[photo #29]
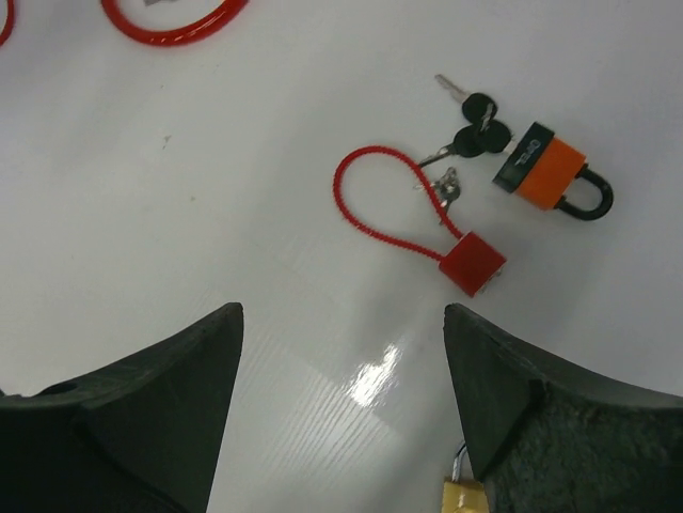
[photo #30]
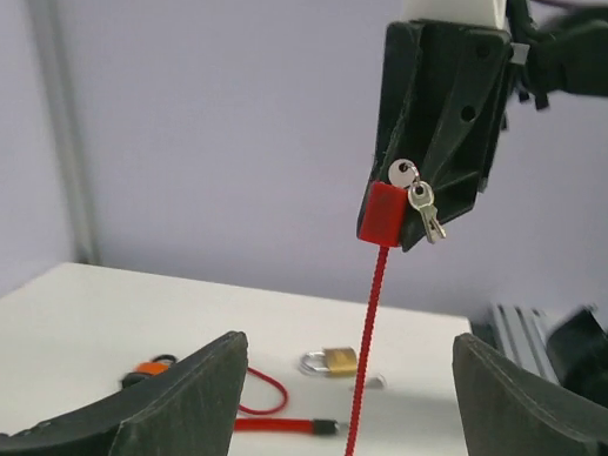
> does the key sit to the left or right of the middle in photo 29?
Right.
